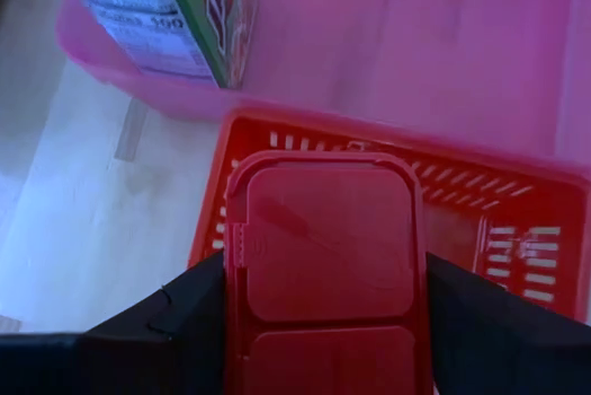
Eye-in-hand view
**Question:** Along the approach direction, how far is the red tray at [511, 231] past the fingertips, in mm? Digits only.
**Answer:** 58

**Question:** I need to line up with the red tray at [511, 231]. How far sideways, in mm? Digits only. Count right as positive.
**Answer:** 94

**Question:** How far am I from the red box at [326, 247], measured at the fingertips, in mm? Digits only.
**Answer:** 31

